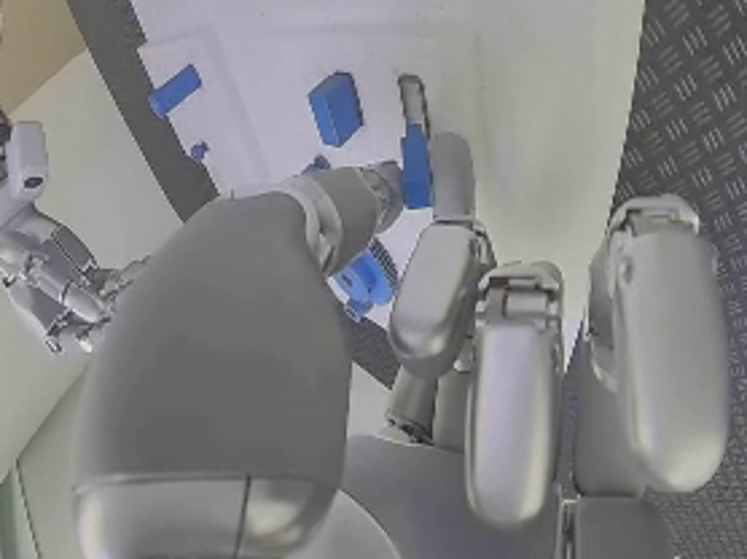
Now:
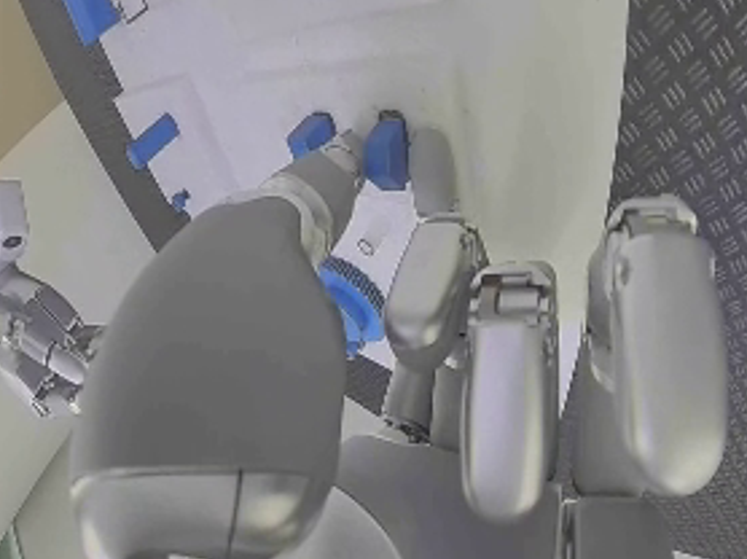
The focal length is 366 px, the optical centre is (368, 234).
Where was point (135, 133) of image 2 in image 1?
[157, 83]
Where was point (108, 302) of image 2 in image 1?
[122, 249]
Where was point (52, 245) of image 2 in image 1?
[70, 188]
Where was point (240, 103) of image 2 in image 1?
[264, 58]
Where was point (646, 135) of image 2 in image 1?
[656, 123]
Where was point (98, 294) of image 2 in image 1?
[112, 240]
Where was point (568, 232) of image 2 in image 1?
[575, 210]
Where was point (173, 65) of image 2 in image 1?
[199, 18]
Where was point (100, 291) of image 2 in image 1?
[115, 237]
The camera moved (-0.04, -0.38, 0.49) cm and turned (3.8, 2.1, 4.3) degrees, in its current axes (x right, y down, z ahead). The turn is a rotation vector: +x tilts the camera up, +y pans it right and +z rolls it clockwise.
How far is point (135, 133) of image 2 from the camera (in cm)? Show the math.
Match in image 1: (157, 83)
Lens distortion: too large to triangulate
Depth ~ 29.7 cm
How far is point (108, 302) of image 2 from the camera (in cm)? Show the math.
Match in image 1: (122, 249)
Lens distortion: too large to triangulate
Depth ~ 132.1 cm
